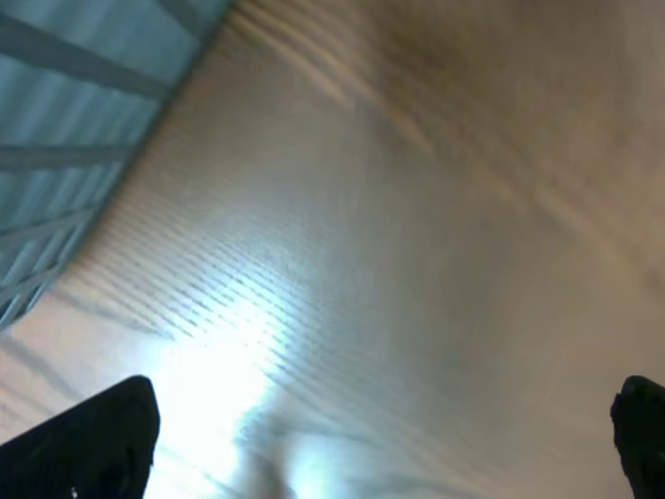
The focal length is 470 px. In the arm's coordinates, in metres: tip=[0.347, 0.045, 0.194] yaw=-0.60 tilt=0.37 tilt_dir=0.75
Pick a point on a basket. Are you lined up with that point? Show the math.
Basket: at (0, 136)
Where the gripper would land: (350, 258)
Error right in the image ~ -0.106 m
Error up in the image ~ 0.058 m
Image right, in the arm's axes = (cos(yaw), sin(yaw)) = (cos(-0.60), sin(-0.60)) = (0.825, -0.565)
Image up, in the arm's axes = (-sin(yaw), cos(yaw)) = (0.565, 0.825)
Move = error right * image right + error up * image up = -0.106 * (0.825, -0.565) + 0.058 * (0.565, 0.825) = (-0.055, 0.108) m
Goal = tip + move = (0.347, 0.045) + (-0.055, 0.108) = (0.292, 0.153) m
Length of the move = sqrt((-0.055)**2 + 0.108**2) = 0.121 m
Lined up (within 0.02 m)? 0.121 >= 0.02, so no
